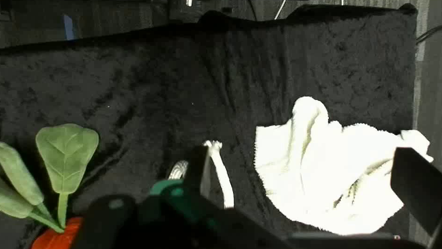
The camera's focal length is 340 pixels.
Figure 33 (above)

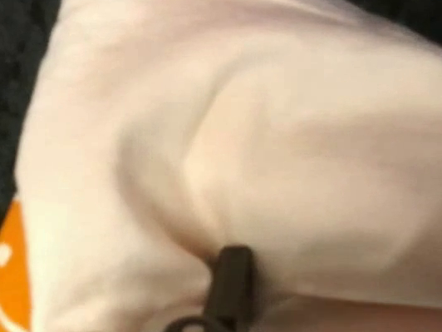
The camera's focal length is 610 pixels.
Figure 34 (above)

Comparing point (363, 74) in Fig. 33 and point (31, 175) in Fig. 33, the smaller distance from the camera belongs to point (31, 175) in Fig. 33.
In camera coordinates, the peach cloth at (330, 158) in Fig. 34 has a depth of 14.2 centimeters.
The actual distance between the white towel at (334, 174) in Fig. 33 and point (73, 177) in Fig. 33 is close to 33.9 centimeters.
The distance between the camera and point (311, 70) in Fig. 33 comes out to 47.6 centimeters.
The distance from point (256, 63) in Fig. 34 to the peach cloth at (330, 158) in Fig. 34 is 2.8 centimeters.
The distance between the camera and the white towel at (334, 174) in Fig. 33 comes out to 47.9 centimeters.
